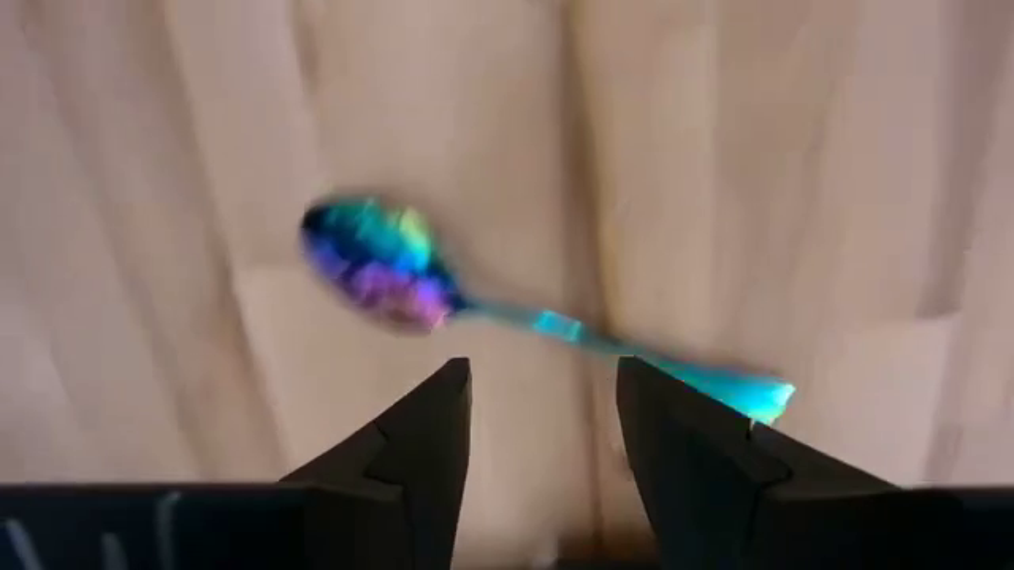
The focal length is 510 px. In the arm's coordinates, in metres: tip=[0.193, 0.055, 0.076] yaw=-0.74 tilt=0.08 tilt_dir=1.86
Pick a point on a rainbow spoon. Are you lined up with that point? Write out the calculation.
Rainbow spoon: pixel (523, 315)
Spot straight below the gripper: (548, 263)
Offset right in the picture ≈ -0.009 m
Offset up in the picture ≈ -0.021 m
Picture right, in the arm's axes = (cos(yaw), sin(yaw)) = (cos(-0.74), sin(-0.74)) = (0.738, -0.674)
Picture up, in the arm's axes = (-sin(yaw), cos(yaw)) = (0.674, 0.738)
Move = offset right × picture right + offset up × picture up = -0.009 × (0.738, -0.674) + (-0.021) × (0.674, 0.738) = (-0.021, -0.009) m
Target = tip + move = (0.193, 0.055) + (-0.021, -0.009) = (0.172, 0.046) m
Distance to move = √((-0.021)² + (-0.009)²) = 0.023 m
Lined up (within 0.02 m)? 0.023 ≥ 0.02, so no
